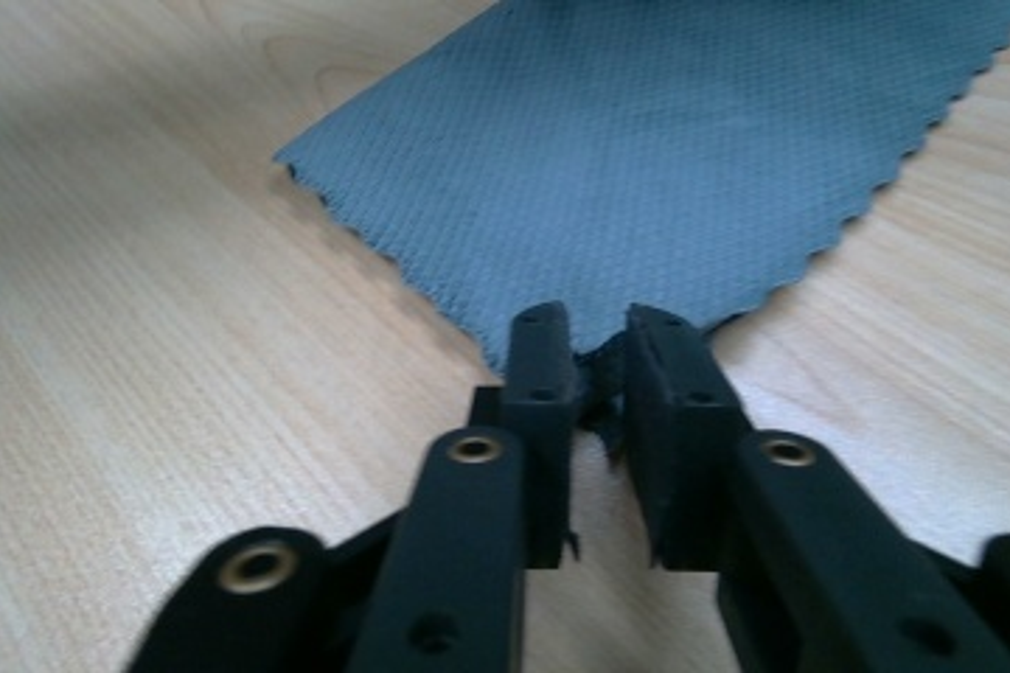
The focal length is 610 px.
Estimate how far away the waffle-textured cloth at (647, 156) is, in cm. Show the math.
Physical size ≈ 15.9 cm
Edge pixels: (336, 216), (955, 97)
Apparent size = sqrt((955 - 336)^2 + (216 - 97)^2) = 630 px
Depth = focal length * physical size / apparent size = 610 * 15.9 / 630 = 15.4 cm
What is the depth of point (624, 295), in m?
0.114
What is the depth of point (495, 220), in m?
0.135
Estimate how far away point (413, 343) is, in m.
0.129
